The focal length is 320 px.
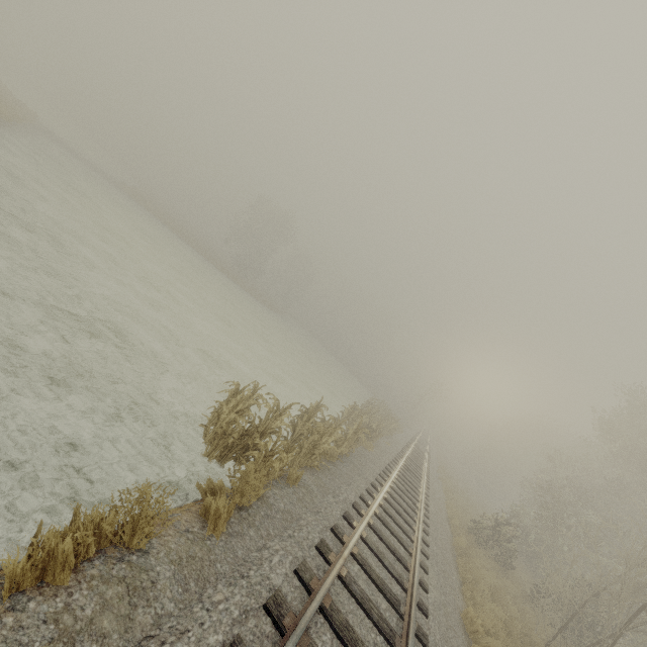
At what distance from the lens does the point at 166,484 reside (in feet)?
19.2

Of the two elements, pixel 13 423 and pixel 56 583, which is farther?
pixel 13 423

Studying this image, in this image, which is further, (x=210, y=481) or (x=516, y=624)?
(x=516, y=624)

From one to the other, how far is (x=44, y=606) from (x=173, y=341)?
9.46m

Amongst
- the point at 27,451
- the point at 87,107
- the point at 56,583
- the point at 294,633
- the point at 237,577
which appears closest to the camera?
the point at 56,583

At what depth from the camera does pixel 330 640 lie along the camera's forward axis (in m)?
4.36

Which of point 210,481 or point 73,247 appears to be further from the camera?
point 73,247

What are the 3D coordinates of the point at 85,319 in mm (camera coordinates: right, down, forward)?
(-6135, -91, 8336)

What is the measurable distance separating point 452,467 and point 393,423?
27.1 metres

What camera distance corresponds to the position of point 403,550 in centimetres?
870

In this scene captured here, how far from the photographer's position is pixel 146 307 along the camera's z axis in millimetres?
12203

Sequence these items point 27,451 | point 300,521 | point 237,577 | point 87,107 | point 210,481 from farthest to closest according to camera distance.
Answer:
point 87,107
point 300,521
point 210,481
point 27,451
point 237,577

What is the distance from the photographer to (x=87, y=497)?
15.0 feet

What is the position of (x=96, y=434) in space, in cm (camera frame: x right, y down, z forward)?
(-394, 192, 562)

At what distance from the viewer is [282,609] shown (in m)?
4.14

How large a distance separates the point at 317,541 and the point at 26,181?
58.4ft

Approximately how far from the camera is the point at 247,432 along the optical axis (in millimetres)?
7195

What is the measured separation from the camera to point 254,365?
1688 centimetres

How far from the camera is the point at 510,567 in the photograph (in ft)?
54.5

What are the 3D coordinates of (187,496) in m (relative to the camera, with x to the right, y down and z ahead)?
(-2.48, 3.16, 5.89)

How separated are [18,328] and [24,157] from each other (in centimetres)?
1629
